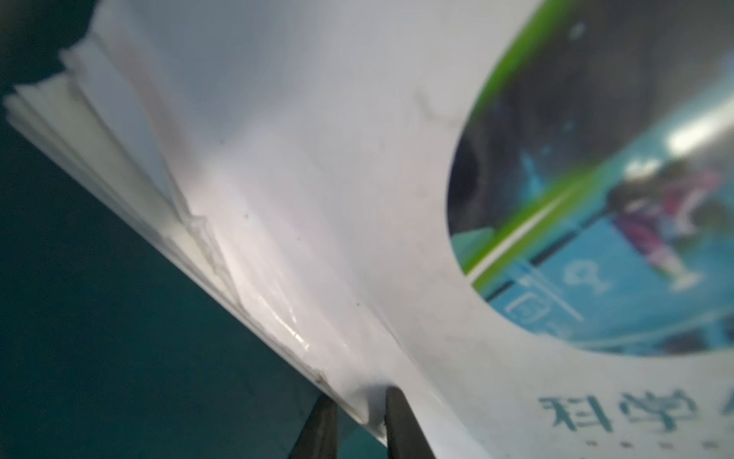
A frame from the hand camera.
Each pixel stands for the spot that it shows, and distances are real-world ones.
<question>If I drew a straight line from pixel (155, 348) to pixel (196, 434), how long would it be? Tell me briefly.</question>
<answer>Pixel (155, 348) and pixel (196, 434) sit about 1.5 in from each other.</answer>
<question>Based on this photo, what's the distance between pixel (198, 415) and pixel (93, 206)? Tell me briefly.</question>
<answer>The straight-line distance between pixel (198, 415) and pixel (93, 206) is 2.9 in.</answer>
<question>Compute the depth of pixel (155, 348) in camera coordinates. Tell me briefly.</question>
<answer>Pixel (155, 348) has a depth from the camera of 3.2 in.</answer>
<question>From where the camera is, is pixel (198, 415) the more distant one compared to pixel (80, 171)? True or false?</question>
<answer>True</answer>
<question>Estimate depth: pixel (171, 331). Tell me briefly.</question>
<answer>Pixel (171, 331) lies at roughly 3.2 in from the camera.</answer>
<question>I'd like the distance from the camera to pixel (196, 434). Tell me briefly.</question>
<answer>Pixel (196, 434) sits 3.7 in from the camera.</answer>
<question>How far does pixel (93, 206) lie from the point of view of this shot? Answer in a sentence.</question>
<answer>From where the picture was taken, pixel (93, 206) is about 2.6 in away.</answer>
